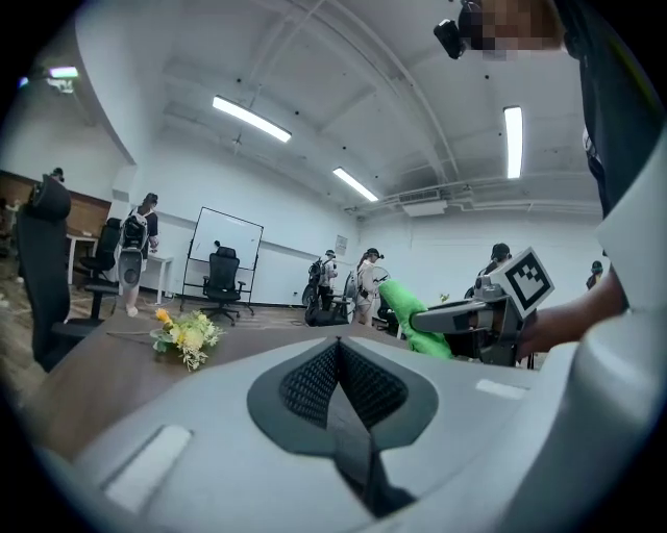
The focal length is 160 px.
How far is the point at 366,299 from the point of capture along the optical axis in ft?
7.20

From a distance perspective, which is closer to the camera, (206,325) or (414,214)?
(206,325)

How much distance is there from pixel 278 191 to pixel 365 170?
1.92 metres

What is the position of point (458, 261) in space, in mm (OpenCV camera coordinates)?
(2595, 1, 2824)

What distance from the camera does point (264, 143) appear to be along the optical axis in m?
2.46

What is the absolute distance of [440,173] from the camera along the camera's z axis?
240.9cm

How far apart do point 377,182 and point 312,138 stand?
1.80 metres

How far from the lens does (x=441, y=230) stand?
125.80 inches

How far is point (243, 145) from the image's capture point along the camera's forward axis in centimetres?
231.2

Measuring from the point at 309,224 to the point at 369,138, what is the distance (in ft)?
7.39

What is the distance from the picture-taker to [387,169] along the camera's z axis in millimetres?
2920

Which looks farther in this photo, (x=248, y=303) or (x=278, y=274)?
(x=278, y=274)

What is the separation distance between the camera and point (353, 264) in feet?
15.99

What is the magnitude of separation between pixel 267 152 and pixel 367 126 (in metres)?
1.95

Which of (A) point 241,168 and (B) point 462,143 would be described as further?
(A) point 241,168

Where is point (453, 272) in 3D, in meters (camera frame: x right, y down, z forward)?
(2.503, 0.221, 2.848)

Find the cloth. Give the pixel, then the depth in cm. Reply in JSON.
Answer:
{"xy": [397, 296], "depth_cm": 20.8}

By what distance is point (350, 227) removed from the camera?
4.71m
